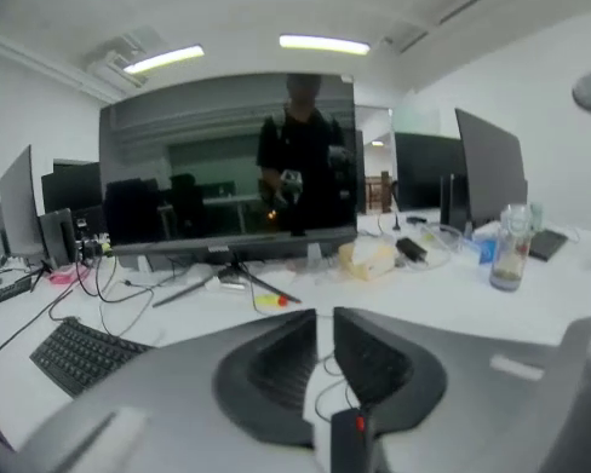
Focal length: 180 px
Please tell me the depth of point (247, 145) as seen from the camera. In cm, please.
about 32.0 cm
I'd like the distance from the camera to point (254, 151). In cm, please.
about 32.5 cm
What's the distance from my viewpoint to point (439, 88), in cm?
about 164.5 cm
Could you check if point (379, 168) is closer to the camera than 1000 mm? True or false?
false
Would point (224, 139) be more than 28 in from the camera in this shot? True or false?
false
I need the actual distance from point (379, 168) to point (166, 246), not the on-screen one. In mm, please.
about 3506 mm
